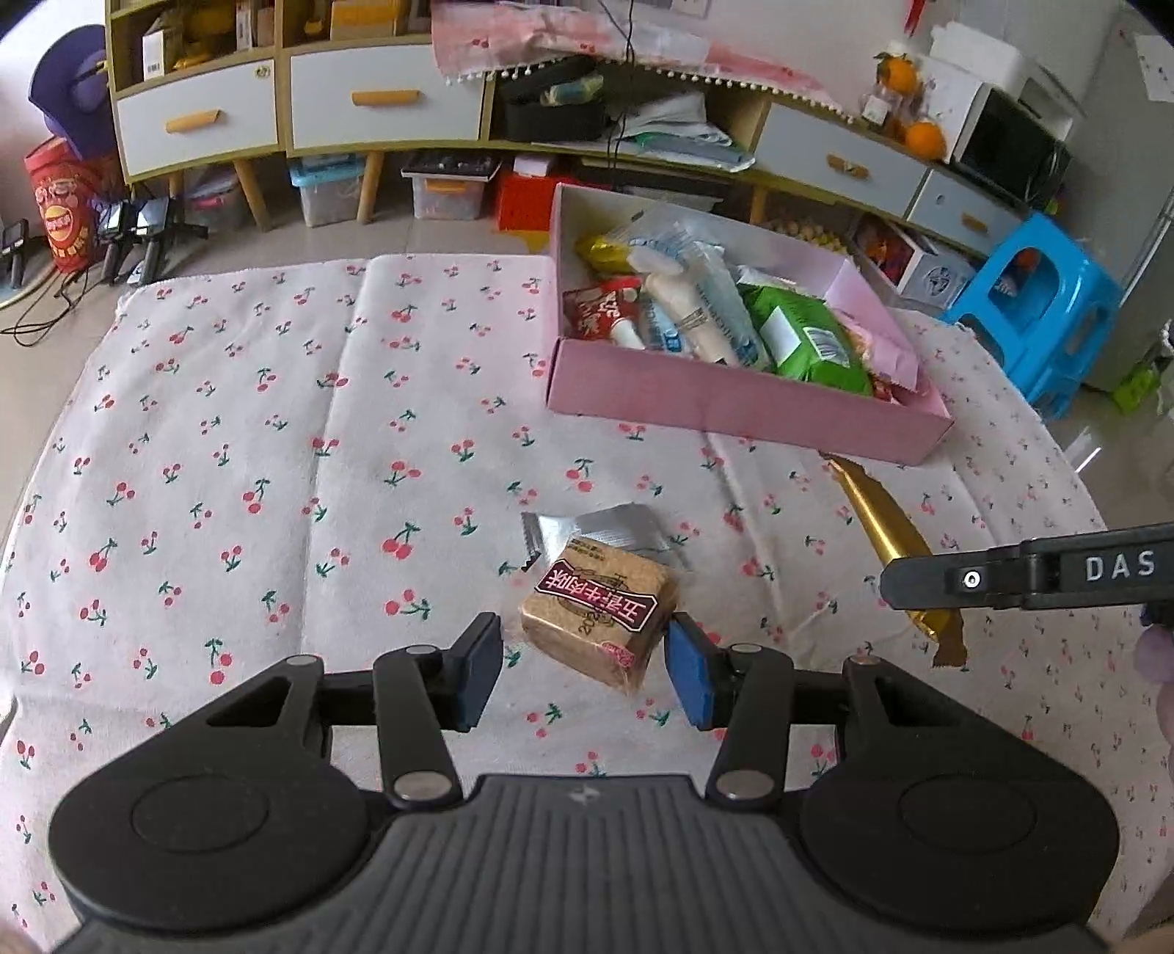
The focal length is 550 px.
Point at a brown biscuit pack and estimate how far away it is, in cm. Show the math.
Position in the image: (596, 610)
Endpoints: (539, 582), (660, 636)
Apparent span = √((660 - 539)² + (636 - 582)²) = 133 px
Real span ≈ 3.7 cm
Depth = focal length × real span / apparent span = 550 × 3.7 / 133 = 15.3 cm
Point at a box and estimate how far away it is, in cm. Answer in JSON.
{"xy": [596, 379], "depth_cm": 25.1}
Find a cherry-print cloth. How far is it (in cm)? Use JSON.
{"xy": [307, 459], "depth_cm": 22.8}
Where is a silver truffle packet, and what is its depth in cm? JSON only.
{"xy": [629, 528], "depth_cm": 22.1}
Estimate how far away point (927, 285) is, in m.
1.176
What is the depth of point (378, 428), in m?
0.245
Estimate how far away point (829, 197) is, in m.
1.002
